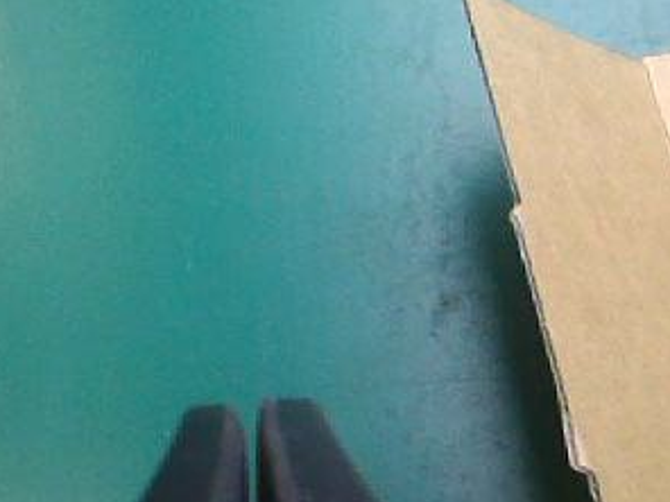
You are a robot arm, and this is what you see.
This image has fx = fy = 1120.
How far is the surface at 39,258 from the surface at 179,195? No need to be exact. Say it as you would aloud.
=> five centimetres
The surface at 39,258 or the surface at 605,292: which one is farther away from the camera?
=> the surface at 39,258
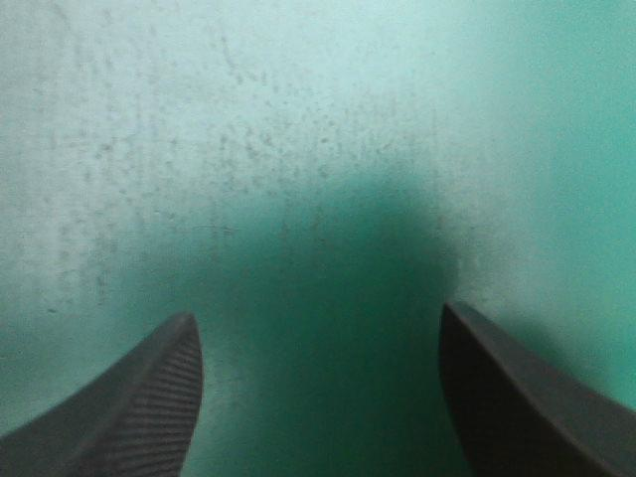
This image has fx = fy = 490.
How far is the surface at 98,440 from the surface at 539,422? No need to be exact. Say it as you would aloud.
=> six centimetres
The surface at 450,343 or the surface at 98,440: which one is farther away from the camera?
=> the surface at 450,343
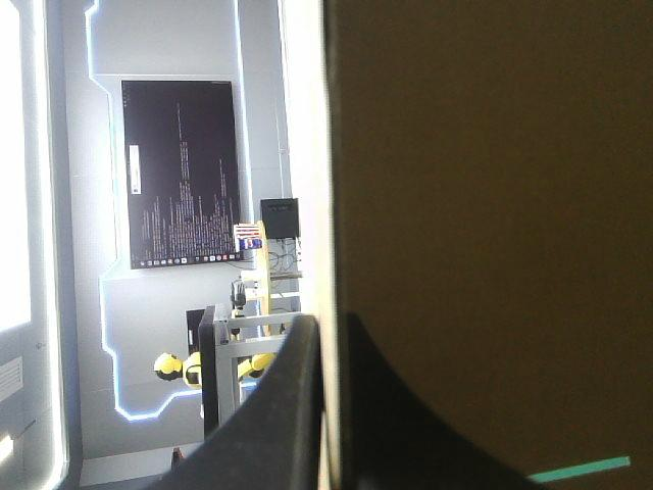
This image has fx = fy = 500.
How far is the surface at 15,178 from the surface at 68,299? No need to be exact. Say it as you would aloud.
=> one hundred forty-four centimetres
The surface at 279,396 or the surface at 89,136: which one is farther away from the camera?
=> the surface at 89,136
